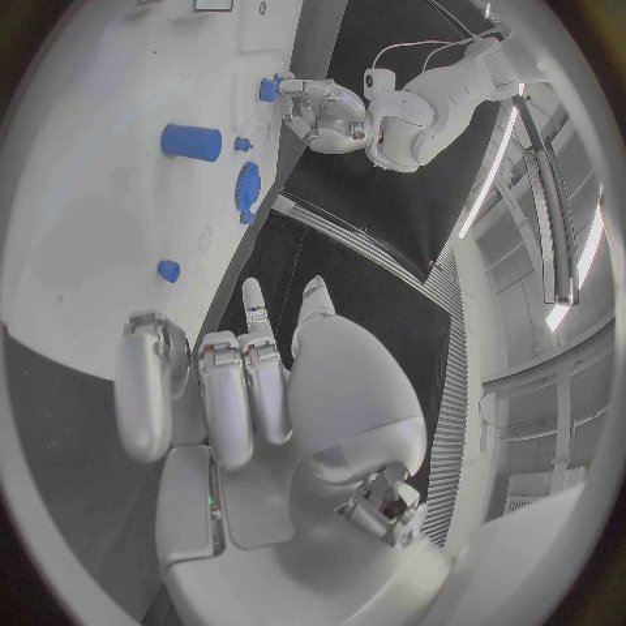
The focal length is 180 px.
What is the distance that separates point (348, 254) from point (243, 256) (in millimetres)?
754

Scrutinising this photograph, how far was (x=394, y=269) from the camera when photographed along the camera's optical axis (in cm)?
106.3

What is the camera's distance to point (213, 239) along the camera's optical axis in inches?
7.92

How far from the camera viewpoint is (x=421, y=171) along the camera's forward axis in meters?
0.80

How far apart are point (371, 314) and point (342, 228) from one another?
1.542 ft

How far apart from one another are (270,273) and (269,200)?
0.47 metres

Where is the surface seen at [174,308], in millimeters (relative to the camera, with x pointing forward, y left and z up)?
(157, 143, 4)

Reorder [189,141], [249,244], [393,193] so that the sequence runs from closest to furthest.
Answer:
[189,141]
[249,244]
[393,193]

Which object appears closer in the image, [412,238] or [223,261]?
[223,261]

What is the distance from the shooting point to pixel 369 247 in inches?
41.36

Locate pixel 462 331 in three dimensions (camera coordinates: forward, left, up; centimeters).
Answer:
(109.3, -125.0, -12.3)

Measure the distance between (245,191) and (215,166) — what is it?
73mm

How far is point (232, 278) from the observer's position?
319 mm

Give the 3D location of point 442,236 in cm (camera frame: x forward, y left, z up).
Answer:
(94.4, -91.8, 41.4)

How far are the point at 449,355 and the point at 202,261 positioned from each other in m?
1.41

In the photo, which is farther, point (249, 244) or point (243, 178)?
point (249, 244)

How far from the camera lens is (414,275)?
1118 millimetres

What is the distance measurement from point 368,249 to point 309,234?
38.5 centimetres

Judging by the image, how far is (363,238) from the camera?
1.06m

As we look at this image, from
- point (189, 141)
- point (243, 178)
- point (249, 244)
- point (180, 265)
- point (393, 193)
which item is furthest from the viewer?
point (393, 193)

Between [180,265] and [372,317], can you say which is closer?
[180,265]

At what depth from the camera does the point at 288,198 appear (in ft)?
3.31

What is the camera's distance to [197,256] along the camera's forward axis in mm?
178
